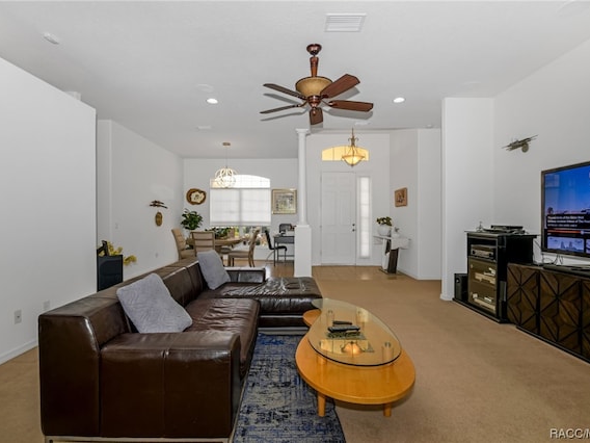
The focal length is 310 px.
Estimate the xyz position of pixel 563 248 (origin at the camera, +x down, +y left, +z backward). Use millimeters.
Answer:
(260, -2621, -3074)

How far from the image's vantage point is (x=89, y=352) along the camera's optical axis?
1.53 m

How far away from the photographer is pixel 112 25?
2651 millimetres

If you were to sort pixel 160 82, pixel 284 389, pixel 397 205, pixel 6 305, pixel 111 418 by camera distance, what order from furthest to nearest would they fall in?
pixel 397 205
pixel 160 82
pixel 6 305
pixel 284 389
pixel 111 418

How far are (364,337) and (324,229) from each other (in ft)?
17.7

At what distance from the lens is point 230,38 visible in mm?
2885

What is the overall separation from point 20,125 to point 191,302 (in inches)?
88.9

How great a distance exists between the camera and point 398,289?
521 centimetres

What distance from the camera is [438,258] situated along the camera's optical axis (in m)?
6.12

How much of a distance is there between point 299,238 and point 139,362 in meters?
4.46

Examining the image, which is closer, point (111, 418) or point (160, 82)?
point (111, 418)

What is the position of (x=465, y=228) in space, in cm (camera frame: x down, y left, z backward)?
(10, -250, -459)

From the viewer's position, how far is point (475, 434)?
5.89ft

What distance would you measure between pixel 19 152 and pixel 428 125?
5.83 metres

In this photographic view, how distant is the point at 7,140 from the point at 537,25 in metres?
4.76

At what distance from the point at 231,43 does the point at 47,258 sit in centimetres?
282

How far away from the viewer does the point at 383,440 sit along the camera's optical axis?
5.71 ft

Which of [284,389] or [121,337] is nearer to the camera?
[121,337]

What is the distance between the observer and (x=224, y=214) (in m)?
8.97

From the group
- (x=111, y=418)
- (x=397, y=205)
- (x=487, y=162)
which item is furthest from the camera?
(x=397, y=205)

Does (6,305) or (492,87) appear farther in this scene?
(492,87)

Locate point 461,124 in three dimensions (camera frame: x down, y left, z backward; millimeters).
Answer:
(-1409, -2417, -4544)

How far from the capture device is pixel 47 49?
305 cm
